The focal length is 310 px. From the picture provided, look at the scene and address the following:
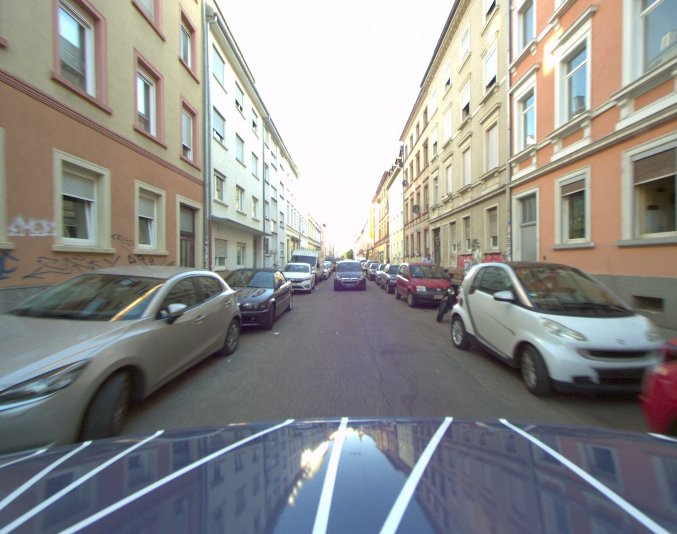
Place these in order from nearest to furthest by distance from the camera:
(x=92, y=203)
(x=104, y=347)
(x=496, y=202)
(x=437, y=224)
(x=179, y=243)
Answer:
1. (x=104, y=347)
2. (x=92, y=203)
3. (x=179, y=243)
4. (x=496, y=202)
5. (x=437, y=224)

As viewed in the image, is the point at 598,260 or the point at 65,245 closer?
the point at 65,245

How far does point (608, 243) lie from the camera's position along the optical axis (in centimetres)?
713

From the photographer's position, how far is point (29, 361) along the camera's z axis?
8.31 ft

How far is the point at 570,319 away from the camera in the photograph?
357 centimetres

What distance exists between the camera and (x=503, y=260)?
12024mm

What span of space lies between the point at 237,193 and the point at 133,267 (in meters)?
10.2

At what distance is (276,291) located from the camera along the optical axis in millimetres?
7942

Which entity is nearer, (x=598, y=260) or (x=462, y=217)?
(x=598, y=260)

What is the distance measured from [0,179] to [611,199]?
12062 millimetres

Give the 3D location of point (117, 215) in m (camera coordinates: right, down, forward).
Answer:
(-5.44, -1.28, 7.70)

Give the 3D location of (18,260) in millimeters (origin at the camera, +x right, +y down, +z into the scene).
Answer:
(-5496, -120, 5421)

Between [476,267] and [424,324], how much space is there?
7.37 meters

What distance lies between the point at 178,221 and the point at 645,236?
41.7 feet

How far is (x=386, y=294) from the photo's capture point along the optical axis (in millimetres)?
15076

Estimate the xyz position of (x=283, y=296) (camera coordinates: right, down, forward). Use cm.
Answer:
(-147, 81, 835)

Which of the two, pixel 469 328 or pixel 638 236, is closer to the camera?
pixel 469 328

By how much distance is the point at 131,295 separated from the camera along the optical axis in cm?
361

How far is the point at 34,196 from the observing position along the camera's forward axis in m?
5.70

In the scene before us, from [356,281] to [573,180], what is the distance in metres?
10.3

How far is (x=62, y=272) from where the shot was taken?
624cm

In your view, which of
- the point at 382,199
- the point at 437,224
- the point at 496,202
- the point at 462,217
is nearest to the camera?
the point at 496,202

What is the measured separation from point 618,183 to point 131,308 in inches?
391
